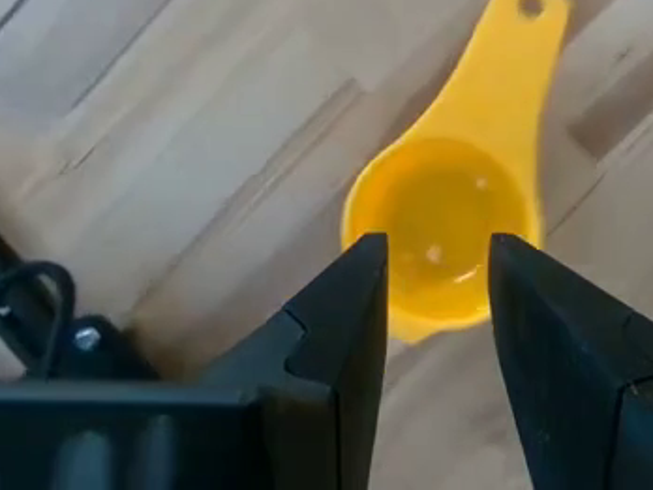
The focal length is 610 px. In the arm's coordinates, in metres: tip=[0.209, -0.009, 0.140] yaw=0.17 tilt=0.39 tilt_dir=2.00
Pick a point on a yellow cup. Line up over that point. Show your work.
Yellow cup: at (441, 205)
Going straight down, the gripper lands at: (453, 212)
Gap right in the image ≈ -0.006 m
Gap up in the image ≈ 0.003 m
Image right, in the arm's axes = (cos(yaw), sin(yaw)) = (cos(0.17), sin(0.17)) = (0.986, 0.169)
Image up, in the arm's axes = (-sin(yaw), cos(yaw)) = (-0.169, 0.986)
Move = gap right * image right + gap up * image up = -0.006 * (0.986, 0.169) + 0.003 * (-0.169, 0.986) = (-0.006, 0.002) m
Goal = tip + move = (0.209, -0.009) + (-0.006, 0.002) = (0.203, -0.007) m
Distance to move = sqrt((-0.006)^2 + 0.002^2) = 0.006 m
Lined up to begin with (within 0.02 m)? 0.006 < 0.02, so yes
